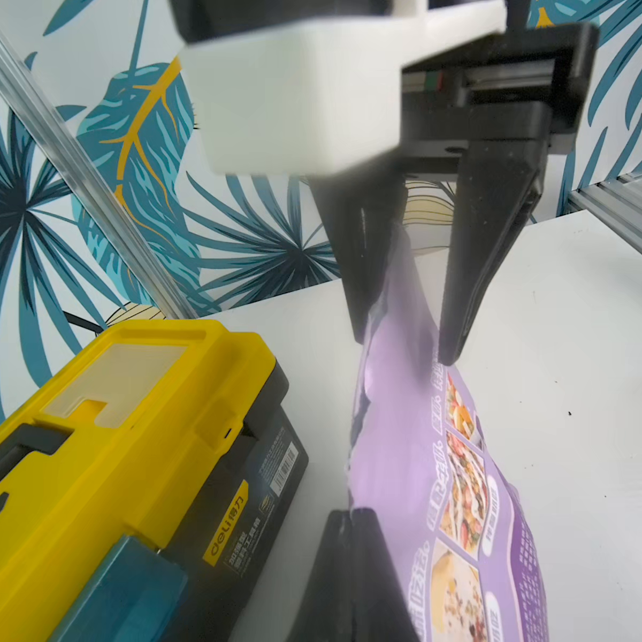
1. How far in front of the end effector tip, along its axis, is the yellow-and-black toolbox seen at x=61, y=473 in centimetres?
about 8.5 cm
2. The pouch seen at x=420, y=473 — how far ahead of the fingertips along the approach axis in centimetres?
about 3.1 cm
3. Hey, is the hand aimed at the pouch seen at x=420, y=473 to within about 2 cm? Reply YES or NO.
NO
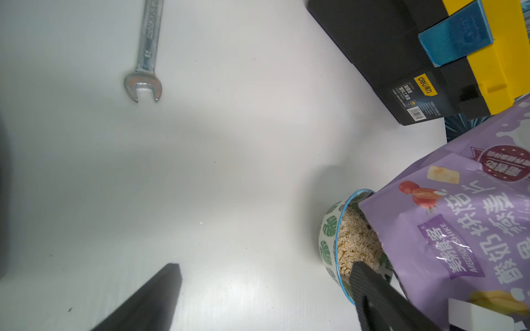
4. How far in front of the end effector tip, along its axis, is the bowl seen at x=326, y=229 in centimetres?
about 9.3 cm
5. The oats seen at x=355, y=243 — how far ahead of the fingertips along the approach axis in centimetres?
about 10.1 cm
